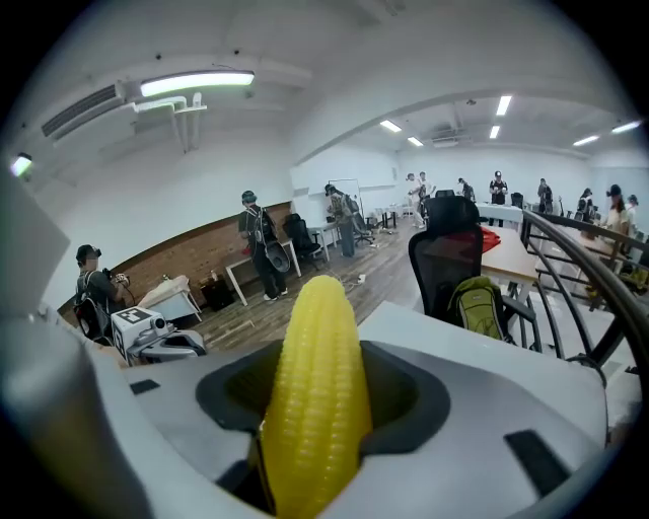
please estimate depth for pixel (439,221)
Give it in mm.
554 mm
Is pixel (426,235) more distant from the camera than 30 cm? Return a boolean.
True
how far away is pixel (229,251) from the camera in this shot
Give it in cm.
259.6 cm
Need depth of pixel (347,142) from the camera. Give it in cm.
359.6 cm
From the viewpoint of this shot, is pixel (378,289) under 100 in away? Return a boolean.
True
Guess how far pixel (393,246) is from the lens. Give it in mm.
3212 mm
